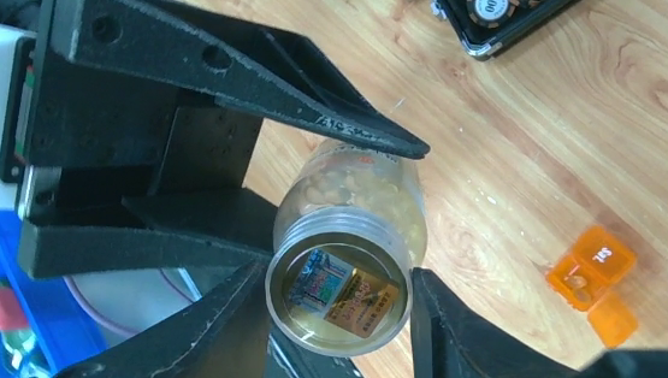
1. What distance is the spot at (x=101, y=124) from the camera at?
17.8 cm
2. Tell me how far into the scene the spot at (x=646, y=16) sits, measured from the camera.
38.5 cm
3. Can you tell me which is farther away, the spot at (x=157, y=35) or the spot at (x=348, y=264)?
The spot at (x=157, y=35)
4. Looking at this photo, what's the depth of the spot at (x=161, y=250)?
19.1 cm
5. Could you estimate how far the spot at (x=385, y=166) is from the camera?
17.2 cm
6. Estimate the distance that separates the spot at (x=157, y=35) and the spot at (x=646, y=16).
38.0 cm
